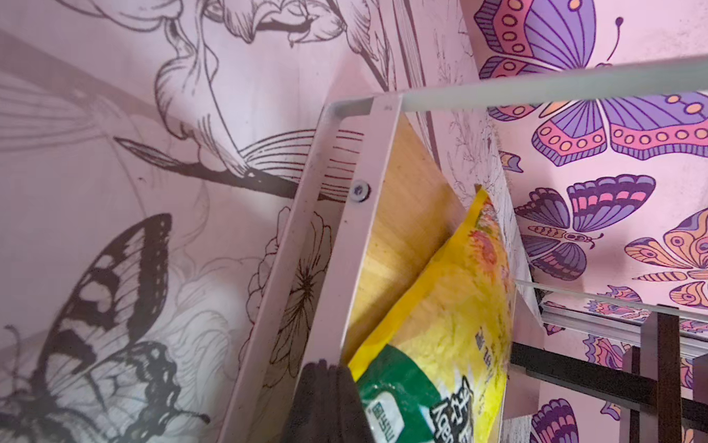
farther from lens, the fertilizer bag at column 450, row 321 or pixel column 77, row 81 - The fertilizer bag at column 450, row 321.
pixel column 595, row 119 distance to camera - 0.382m.
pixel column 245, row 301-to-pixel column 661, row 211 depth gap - 0.373m.
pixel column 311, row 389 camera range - 0.088m.
